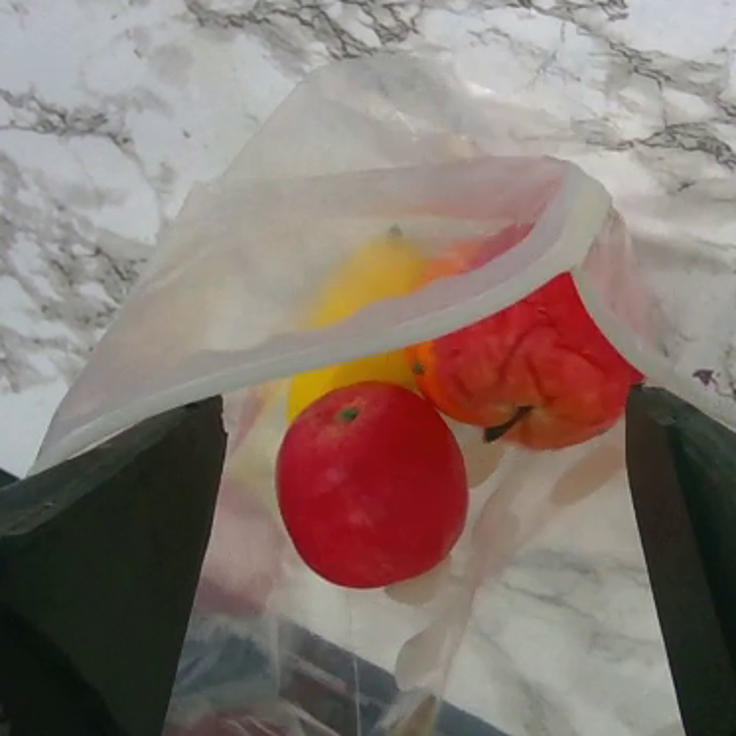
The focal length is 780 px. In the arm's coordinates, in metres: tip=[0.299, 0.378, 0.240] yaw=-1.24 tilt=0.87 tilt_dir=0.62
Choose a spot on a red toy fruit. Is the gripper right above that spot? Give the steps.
Red toy fruit: pixel (369, 464)
Where the gripper would land: (558, 348)
Error right in the image ≈ -0.066 m
Error up in the image ≈ -0.041 m
Image right, in the arm's axes = (cos(yaw), sin(yaw)) = (cos(-1.24), sin(-1.24)) = (0.325, -0.946)
Image up, in the arm's axes = (-sin(yaw), cos(yaw)) = (0.946, 0.325)
Move = error right · image right + error up · image up = -0.066 · (0.325, -0.946) + (-0.041) · (0.946, 0.325) = (-0.060, 0.049) m
Goal = tip + move = (0.299, 0.378) + (-0.060, 0.049) = (0.239, 0.427) m
Distance to move = √((-0.060)² + 0.049²) = 0.077 m
Lined up (within 0.02 m)? 0.077 ≥ 0.02, so no
